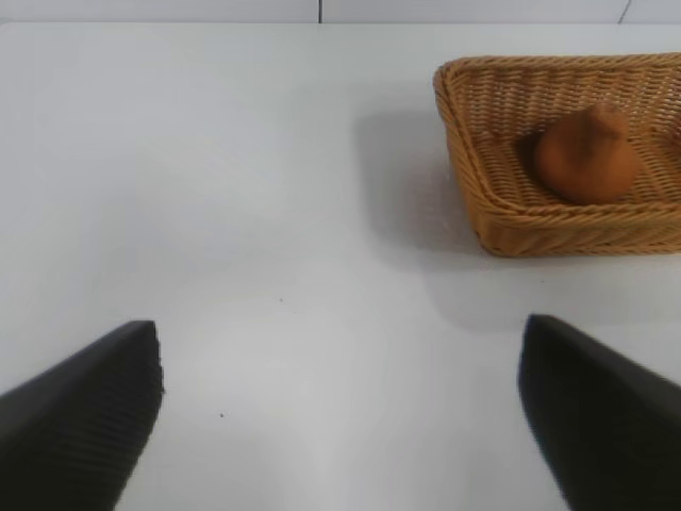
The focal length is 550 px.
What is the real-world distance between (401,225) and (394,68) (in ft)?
0.761

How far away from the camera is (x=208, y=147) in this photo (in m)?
0.527

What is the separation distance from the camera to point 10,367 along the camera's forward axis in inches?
14.94

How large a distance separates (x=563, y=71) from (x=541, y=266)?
18.2cm

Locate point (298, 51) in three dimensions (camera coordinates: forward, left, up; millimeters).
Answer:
(633, 56, 218)

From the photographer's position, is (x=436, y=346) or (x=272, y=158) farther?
(x=272, y=158)

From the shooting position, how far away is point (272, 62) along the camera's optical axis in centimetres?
61.9

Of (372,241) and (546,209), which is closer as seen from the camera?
(546,209)

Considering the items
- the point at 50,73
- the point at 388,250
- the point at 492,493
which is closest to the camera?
the point at 492,493

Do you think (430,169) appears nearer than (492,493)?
No

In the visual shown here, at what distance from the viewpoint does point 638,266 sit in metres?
0.464

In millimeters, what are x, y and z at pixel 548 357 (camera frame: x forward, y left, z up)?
(103, -37, -22)

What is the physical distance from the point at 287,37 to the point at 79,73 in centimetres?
23.2

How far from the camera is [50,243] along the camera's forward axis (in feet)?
1.467

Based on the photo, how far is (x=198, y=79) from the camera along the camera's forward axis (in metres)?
0.592

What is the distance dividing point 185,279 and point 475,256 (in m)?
0.237

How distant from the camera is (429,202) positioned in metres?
0.498

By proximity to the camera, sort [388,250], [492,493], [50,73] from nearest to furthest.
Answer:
[492,493] → [388,250] → [50,73]

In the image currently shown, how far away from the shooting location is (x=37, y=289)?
1.377 ft

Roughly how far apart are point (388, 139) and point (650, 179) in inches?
9.70

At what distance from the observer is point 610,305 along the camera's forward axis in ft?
1.440

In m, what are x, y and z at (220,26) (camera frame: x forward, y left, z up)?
(0.658, 0.151, 0.256)

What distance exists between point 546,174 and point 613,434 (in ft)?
1.481
